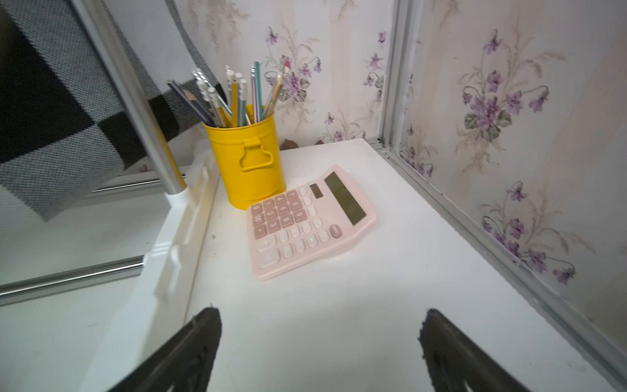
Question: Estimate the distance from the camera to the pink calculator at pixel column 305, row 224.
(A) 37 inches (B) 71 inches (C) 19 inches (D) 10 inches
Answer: (D)

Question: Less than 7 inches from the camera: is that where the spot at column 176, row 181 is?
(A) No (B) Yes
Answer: (A)

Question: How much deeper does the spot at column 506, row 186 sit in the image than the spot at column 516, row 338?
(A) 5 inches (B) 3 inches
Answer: (A)

